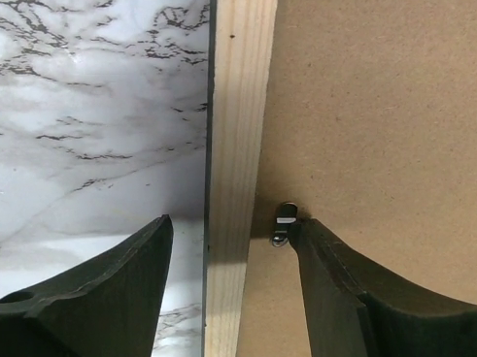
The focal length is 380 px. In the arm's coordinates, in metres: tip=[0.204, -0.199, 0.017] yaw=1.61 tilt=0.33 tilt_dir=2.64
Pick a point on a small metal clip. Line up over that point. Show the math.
Small metal clip: pixel (288, 210)
Going straight down, the gripper lands at: (236, 228)
Error right in the picture ≈ 0.020 m
Error up in the picture ≈ 0.005 m
Picture right, in the arm's axes = (cos(yaw), sin(yaw)) = (cos(1.61), sin(1.61)) = (-0.039, 0.999)
Picture up, in the arm's axes = (-sin(yaw), cos(yaw)) = (-0.999, -0.039)
Move = error right × picture right + error up × picture up = 0.020 × (-0.039, 0.999) + 0.005 × (-0.999, -0.039) = (-0.006, 0.020) m
Goal = tip + move = (0.204, -0.199) + (-0.006, 0.020) = (0.198, -0.179) m
Length of the move = √((-0.006)² + 0.020²) = 0.021 m
Lined up before the move (within 0.02 m)? 0.021 ≥ 0.02, so no
